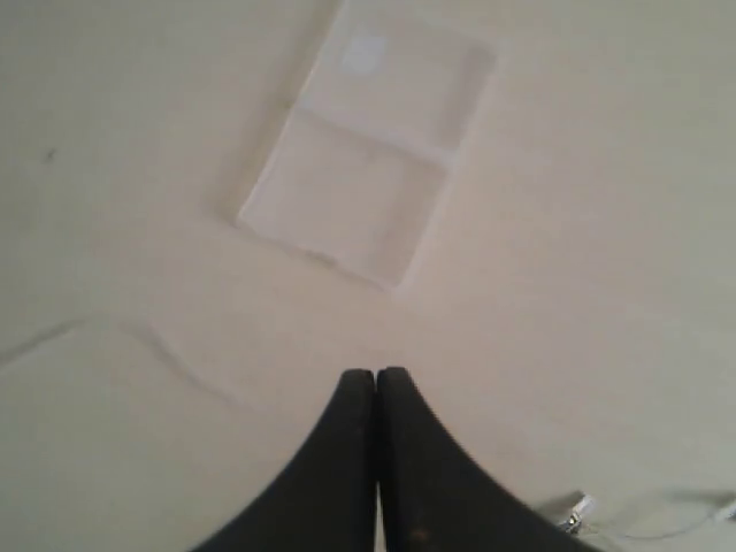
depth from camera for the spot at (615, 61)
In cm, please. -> 36.9
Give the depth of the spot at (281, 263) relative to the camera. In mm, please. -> 354
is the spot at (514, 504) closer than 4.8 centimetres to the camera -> No
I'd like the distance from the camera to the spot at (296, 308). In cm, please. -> 34.8
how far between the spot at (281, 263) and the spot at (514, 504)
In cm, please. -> 29.3
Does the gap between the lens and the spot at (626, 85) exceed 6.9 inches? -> Yes
